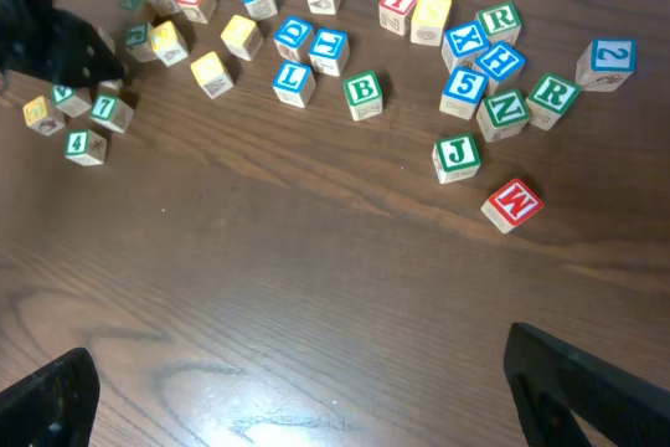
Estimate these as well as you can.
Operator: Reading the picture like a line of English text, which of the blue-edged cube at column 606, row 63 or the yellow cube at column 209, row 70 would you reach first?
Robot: the yellow cube
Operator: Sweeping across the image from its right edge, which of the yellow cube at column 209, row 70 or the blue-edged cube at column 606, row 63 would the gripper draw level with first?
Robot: the blue-edged cube
